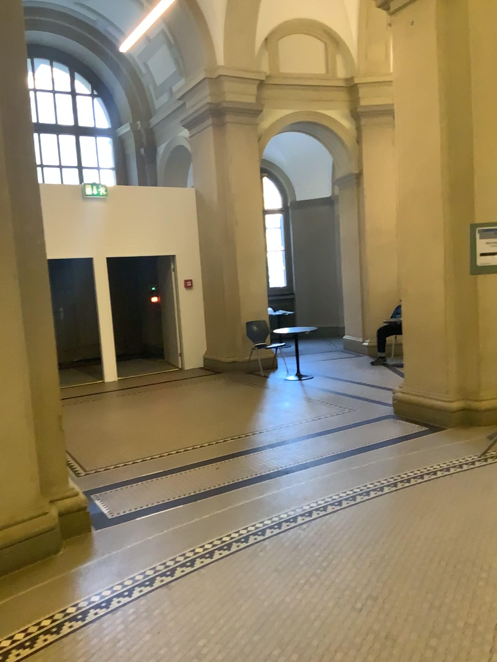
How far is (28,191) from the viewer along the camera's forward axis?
330cm

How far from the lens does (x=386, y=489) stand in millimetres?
3807

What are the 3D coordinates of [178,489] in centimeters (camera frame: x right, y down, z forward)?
(-50, 121, 403)

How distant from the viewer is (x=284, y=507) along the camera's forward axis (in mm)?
3615

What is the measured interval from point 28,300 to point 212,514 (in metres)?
1.77

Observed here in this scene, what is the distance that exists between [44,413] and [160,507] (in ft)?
3.35

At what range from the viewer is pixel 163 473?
4363 millimetres

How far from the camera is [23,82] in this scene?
131 inches

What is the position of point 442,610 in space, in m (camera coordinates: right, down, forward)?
(0.87, 1.27, 2.44)

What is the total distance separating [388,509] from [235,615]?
1375mm

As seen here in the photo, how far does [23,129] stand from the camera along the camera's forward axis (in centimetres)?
331

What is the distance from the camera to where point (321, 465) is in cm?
434

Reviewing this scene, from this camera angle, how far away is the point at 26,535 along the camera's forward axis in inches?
122

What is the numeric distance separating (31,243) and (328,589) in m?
2.52

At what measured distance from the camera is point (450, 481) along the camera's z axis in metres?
3.87

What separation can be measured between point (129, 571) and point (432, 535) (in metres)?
1.69

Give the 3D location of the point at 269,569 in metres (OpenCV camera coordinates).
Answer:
(0.11, 1.28, 2.86)
